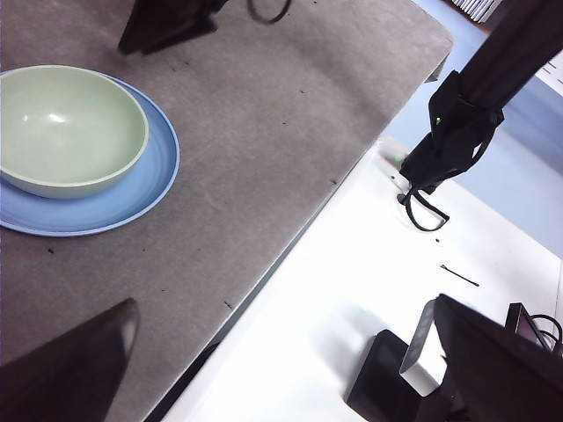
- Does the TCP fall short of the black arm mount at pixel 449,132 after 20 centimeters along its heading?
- Yep
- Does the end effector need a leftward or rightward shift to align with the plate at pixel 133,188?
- Left
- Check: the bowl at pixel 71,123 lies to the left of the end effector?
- Yep
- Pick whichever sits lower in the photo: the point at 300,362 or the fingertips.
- The point at 300,362
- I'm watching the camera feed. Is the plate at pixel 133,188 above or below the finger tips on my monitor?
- Above
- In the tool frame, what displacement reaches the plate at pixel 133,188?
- Left 15.4 centimeters, down 4.6 centimeters, forward 27.3 centimeters
